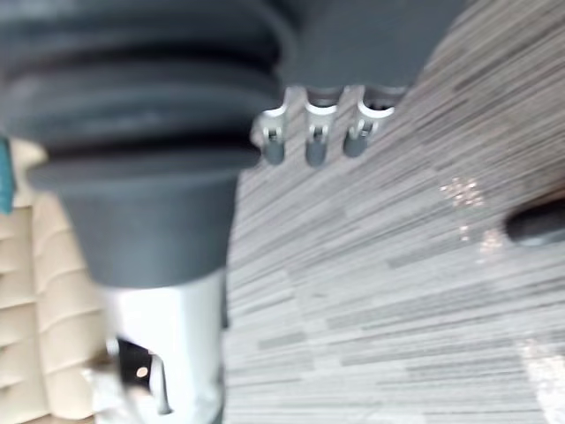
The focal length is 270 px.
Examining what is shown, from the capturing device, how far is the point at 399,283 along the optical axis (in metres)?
0.603

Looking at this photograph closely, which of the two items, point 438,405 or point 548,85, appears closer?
point 548,85

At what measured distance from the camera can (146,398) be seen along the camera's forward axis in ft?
0.284

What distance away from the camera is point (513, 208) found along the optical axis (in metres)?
0.478

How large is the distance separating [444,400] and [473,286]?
0.811 ft

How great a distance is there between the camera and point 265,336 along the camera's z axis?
85.8 cm

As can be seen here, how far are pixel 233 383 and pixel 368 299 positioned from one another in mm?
618

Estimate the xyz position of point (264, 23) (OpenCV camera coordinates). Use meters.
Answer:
(-0.002, -0.036, 0.048)

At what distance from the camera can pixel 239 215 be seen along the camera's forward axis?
940 millimetres

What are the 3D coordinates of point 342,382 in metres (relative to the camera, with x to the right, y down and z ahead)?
(0.177, 0.417, 0.689)

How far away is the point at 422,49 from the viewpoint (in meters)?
0.061

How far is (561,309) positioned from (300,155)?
63.0 cm

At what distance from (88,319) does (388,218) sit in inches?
48.08

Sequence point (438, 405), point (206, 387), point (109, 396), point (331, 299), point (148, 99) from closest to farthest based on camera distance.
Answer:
point (148, 99)
point (206, 387)
point (438, 405)
point (331, 299)
point (109, 396)

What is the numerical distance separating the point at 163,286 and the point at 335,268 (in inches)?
26.29

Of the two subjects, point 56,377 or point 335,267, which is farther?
point 56,377

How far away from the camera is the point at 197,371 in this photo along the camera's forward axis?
0.279ft

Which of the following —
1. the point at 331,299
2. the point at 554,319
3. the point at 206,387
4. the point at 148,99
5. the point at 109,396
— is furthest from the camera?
the point at 109,396

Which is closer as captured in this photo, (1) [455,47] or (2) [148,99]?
(2) [148,99]

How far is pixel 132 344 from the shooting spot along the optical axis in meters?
0.080

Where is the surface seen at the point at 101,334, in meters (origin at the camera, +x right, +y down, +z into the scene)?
(-0.722, 0.474, 1.121)

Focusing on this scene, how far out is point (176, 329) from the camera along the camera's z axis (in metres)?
0.078

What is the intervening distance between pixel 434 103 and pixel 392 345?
1.764ft
